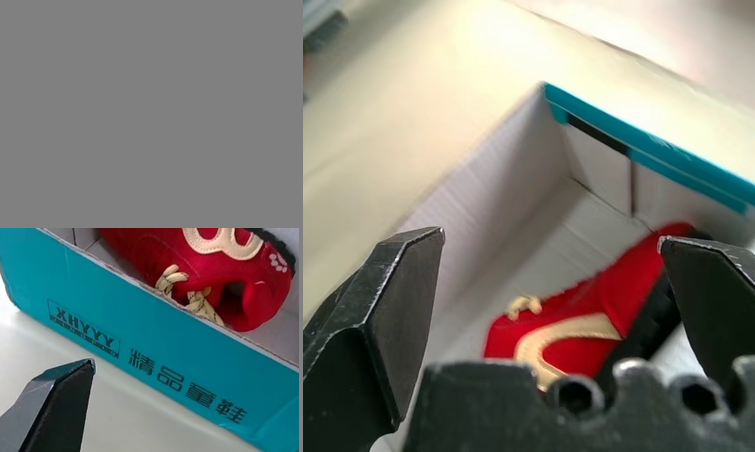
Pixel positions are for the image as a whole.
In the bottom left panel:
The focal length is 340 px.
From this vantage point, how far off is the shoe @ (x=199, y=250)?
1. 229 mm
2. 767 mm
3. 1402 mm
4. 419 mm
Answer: 1
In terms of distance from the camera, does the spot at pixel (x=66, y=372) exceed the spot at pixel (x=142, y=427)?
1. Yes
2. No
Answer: 2
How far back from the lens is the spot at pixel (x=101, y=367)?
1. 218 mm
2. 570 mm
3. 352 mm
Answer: 1
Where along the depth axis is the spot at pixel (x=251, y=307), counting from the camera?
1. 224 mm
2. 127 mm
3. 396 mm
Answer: 1
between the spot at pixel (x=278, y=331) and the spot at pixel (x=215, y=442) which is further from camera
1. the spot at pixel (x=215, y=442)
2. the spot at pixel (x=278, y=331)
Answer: 2
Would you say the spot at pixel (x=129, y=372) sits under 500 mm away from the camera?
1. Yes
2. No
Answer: 1
